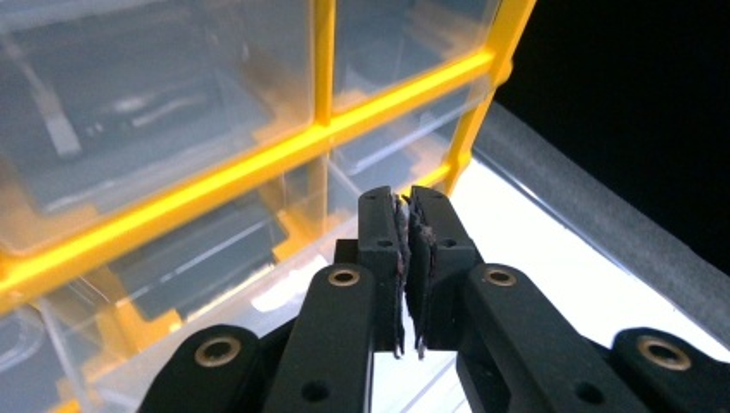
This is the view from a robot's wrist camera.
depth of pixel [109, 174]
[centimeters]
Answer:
11.8 cm.
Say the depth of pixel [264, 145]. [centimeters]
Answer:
15.3 cm.
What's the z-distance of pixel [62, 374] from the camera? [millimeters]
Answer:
161 mm.
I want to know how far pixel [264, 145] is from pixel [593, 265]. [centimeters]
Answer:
38.0 cm.
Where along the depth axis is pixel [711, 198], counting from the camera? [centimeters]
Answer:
99.4 cm.
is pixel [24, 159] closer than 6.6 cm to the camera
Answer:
No.
